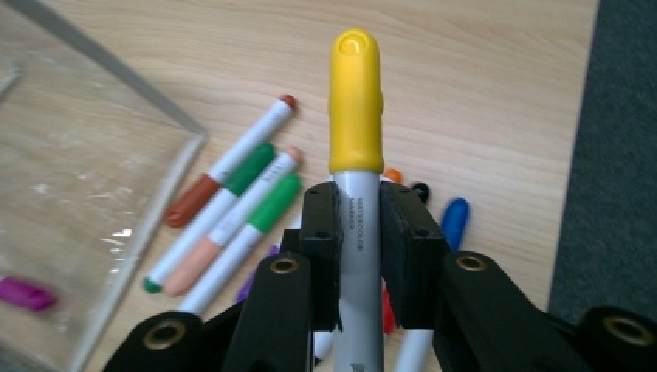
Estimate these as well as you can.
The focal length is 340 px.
Please tell me the depth of the yellow-capped marker at [355, 117] as seen from the camera.
10.8 cm.
What is the depth value of the surface at [151, 151]?
28.3 cm.
depth of the surface at [552, 118]
23.7 cm.
Find the distance between the surface at [433, 168] and the yellow-capped marker at [355, 117].
14.7 cm.
Depth to the surface at [468, 106], please.
25.1 cm.
When you look at this picture and think about how far things are from the camera, which would you say is nearer, the surface at [433, 168] or the surface at [330, 279]?
The surface at [330, 279].
Could you tell me how far apart the surface at [552, 118] and the surface at [151, 151] really are?
31.3 cm.
